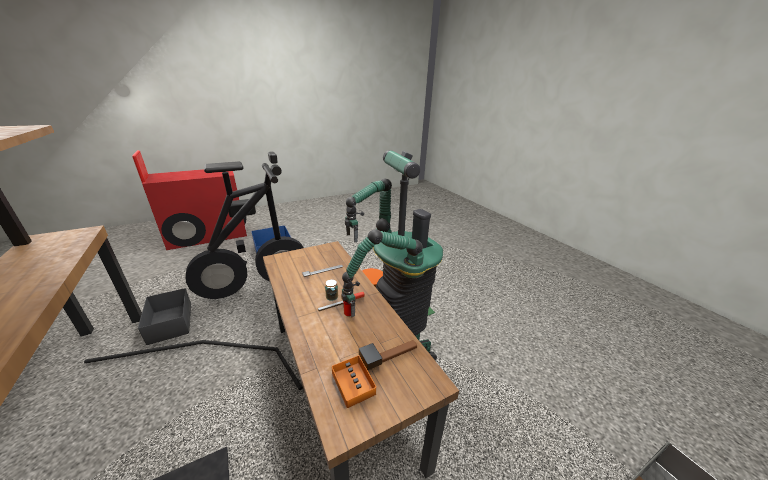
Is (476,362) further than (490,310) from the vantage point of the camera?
No

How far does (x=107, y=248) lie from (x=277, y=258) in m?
1.54

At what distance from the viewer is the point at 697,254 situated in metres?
3.45

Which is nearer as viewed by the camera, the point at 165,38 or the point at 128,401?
the point at 128,401

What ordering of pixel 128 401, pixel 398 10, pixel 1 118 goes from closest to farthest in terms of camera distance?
1. pixel 128 401
2. pixel 1 118
3. pixel 398 10

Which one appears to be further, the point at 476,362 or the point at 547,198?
the point at 547,198

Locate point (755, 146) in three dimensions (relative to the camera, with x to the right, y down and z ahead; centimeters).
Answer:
(369.0, -92.9, 291.6)

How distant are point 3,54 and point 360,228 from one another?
5051 mm

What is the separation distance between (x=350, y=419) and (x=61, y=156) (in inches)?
228.35

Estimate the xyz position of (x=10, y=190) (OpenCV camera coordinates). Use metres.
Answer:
(-5.342, -0.708, 4.200)

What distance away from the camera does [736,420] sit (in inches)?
89.89

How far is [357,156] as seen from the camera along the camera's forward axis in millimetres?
6463

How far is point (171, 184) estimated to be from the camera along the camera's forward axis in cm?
397.7

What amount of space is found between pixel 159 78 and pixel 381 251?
189.31 inches

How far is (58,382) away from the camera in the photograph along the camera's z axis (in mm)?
2404

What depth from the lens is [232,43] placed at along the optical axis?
465.9cm

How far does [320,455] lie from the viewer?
1987 millimetres

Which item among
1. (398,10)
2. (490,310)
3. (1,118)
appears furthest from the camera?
(398,10)

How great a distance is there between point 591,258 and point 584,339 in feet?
6.44

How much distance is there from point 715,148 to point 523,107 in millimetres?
2544

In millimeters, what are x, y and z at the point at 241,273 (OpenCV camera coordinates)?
(-1635, 384, 3370)

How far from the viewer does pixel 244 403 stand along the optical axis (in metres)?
2.29

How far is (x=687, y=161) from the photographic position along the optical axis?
336.6 cm
